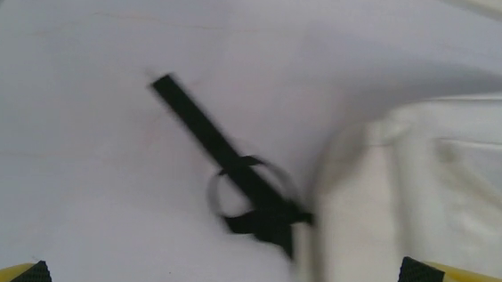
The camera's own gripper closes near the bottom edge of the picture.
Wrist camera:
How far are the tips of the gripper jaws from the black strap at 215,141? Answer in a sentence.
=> The black strap at 215,141 lies roughly 218 mm from the fingertips.
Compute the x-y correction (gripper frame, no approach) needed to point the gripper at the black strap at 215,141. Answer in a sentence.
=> Aligning the claw with the black strap at 215,141 in the end effector's frame takes 5 mm left and 53 mm down.
